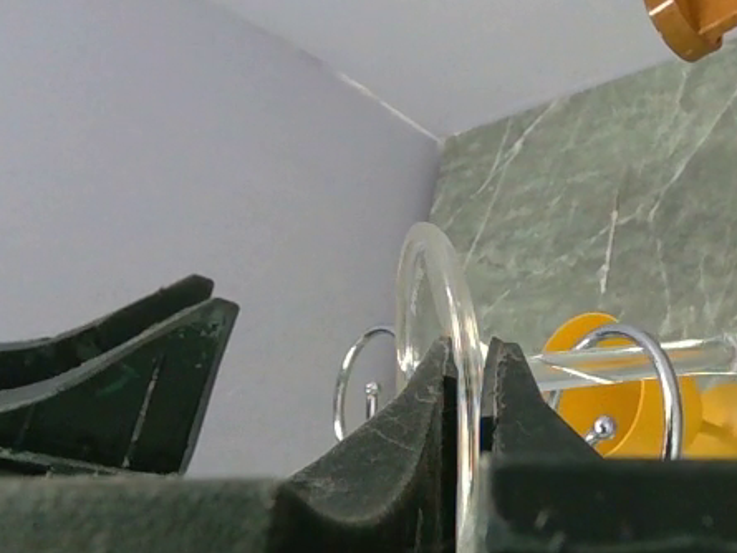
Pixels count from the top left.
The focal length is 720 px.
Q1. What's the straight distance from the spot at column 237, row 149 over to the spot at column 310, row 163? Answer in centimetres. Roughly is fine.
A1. 8 cm

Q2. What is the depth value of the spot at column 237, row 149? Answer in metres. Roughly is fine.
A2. 0.77 m

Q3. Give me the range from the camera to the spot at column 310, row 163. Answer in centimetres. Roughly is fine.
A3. 81 cm

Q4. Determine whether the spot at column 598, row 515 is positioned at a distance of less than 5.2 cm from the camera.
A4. Yes

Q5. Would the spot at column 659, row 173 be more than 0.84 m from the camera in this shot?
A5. No

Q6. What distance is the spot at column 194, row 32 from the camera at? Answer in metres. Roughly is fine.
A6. 0.76 m

